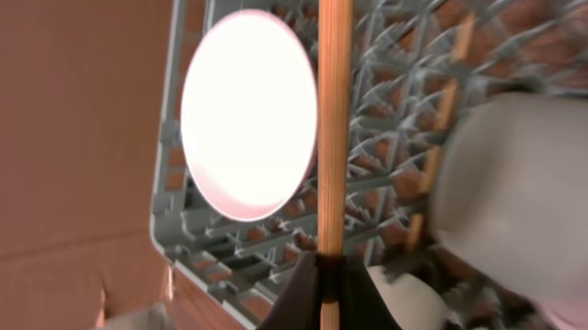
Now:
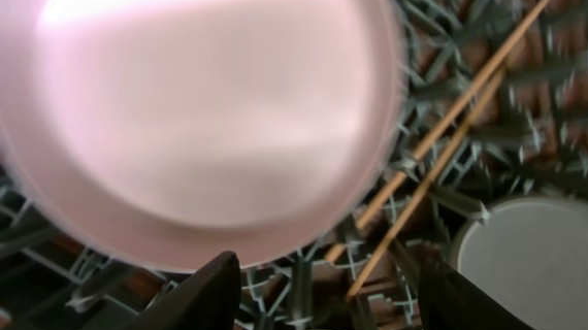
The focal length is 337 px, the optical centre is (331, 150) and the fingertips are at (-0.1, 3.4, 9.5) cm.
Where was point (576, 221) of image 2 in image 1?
[500, 110]
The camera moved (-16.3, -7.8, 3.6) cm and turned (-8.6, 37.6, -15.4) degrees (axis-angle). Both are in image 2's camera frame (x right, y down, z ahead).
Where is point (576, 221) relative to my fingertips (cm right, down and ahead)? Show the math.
Match in image 1: (500, 110)
Lens distortion: small
With the camera's turn undone = (500, 110) rotated by (8.6, -37.6, 15.4) degrees = (280, 77)
Disparity in x = 280 - 576 = -296 px
Pixels from centre = 280 - 331 = -51 px
Depth = (focal length · move right - pixels from centre · move ahead) / disparity = (337 · (-16.3) - (-51) · 3.6) / (-296) = (-5493.1 - (-183.6)) / (-296) = -5309.5 / (-296) = 17.9 cm
Right of the camera ≈ 13.2 cm
Down from the camera ≈ 3.8 cm
Offset = (right, down, depth) - fingertips = (13.2, 3.8, 17.9) - (-0.1, 3.4, 9.5) = (13.3, 0.4, 8.4) cm
Between the fingers? no
